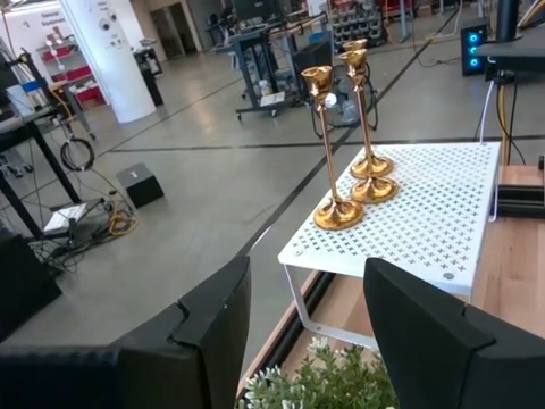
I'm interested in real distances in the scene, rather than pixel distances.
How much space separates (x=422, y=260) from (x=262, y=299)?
175.8 centimetres

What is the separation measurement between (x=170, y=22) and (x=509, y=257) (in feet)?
23.003

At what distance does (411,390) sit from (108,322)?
2558mm

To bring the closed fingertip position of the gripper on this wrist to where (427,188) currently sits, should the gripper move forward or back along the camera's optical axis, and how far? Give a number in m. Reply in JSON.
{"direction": "forward", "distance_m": 0.404}

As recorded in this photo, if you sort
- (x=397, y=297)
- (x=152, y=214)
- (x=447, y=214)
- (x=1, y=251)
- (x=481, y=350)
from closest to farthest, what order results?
(x=481, y=350), (x=397, y=297), (x=447, y=214), (x=1, y=251), (x=152, y=214)

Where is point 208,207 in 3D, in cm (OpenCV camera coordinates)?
(-55.5, 2.4, 318.5)

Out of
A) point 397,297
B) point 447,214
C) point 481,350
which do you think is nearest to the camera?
point 481,350

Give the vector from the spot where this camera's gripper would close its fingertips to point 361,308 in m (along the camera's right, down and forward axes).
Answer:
(0.116, 0.128, 0.413)

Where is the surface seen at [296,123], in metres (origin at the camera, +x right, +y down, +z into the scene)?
(0.280, -0.934, 4.239)

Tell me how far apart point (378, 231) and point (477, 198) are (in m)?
0.132

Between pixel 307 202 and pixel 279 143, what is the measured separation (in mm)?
1268

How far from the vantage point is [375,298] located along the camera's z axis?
0.097 meters

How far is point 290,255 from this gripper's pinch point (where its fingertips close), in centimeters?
36.4

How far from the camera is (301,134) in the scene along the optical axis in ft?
12.834

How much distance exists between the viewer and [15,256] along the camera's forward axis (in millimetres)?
2475

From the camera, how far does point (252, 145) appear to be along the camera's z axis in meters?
4.003

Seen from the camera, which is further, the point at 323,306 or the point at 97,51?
the point at 97,51

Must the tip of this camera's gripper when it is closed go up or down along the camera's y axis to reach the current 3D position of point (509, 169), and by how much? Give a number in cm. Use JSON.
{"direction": "up", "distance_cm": 8.5}

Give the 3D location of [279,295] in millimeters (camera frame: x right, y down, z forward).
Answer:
(41, 512, 2056)

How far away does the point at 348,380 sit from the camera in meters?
0.276

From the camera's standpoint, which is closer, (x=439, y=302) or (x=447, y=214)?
(x=439, y=302)

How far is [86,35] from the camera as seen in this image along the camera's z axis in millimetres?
5205

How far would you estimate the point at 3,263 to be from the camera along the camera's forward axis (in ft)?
7.925

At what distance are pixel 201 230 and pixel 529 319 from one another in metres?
2.626

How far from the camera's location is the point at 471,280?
35.4 cm

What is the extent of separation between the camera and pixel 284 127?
13.803 ft

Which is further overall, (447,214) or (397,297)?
(447,214)
